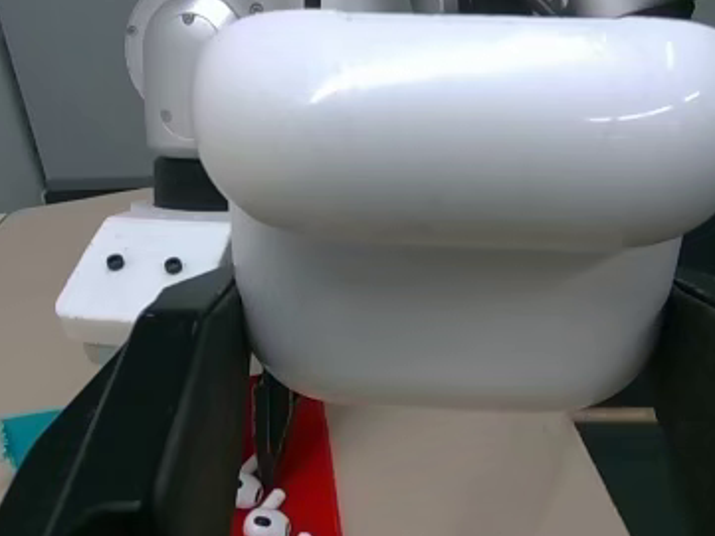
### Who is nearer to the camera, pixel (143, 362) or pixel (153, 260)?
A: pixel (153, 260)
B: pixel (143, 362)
B

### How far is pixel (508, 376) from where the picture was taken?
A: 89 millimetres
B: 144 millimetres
A

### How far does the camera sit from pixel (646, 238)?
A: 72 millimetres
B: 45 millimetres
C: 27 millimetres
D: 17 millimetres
A

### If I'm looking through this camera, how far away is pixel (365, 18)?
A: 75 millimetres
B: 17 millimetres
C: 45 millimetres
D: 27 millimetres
A

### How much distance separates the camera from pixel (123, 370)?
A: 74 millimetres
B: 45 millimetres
A

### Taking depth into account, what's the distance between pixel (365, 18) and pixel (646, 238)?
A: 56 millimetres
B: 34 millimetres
B

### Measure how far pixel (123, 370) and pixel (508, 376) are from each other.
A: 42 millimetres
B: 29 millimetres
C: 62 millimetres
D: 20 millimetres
A

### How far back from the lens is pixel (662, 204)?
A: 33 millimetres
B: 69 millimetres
B

